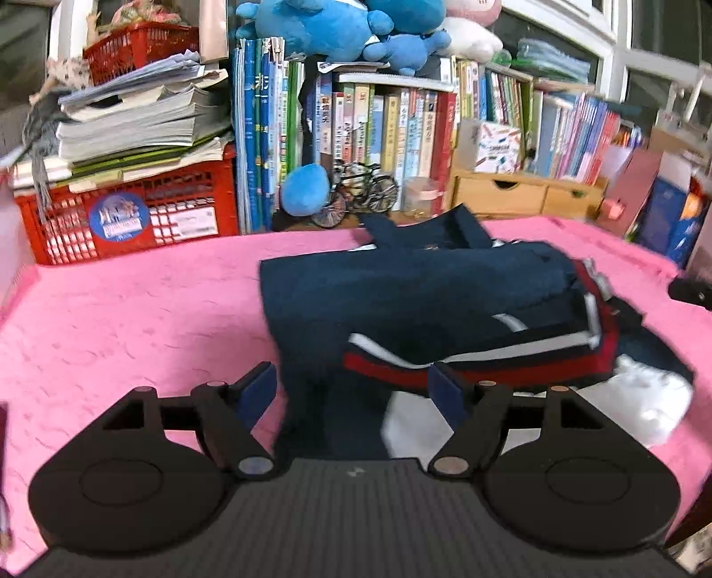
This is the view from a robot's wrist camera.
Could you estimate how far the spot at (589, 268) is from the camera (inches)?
about 15.1 inches
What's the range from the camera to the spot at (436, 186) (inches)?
about 21.2 inches
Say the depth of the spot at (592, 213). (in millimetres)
about 646 millimetres
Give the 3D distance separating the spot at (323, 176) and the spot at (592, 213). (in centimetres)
about 65.2 centimetres
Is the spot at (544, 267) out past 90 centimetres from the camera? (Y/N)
N
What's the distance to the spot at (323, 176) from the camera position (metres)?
about 0.453 metres
